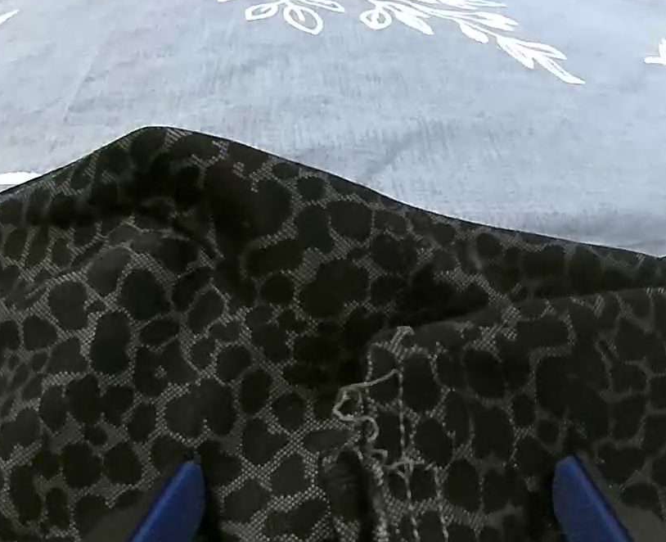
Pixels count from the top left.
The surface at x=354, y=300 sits 12 cm from the camera.
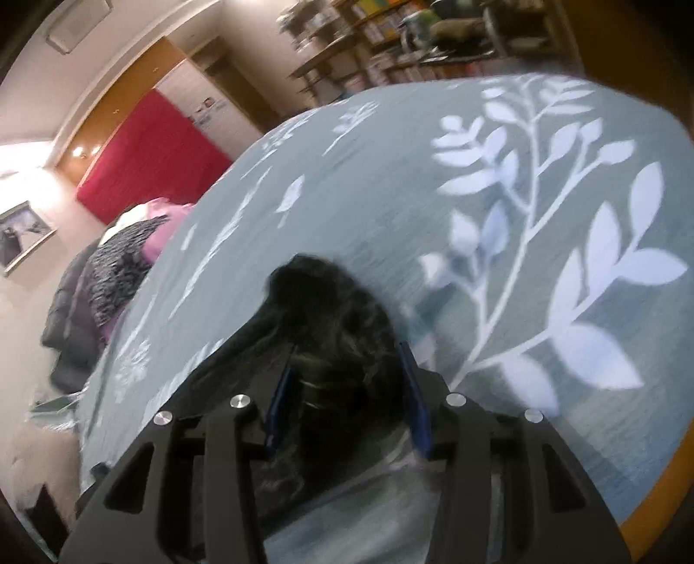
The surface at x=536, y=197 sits 10 cm from the camera.
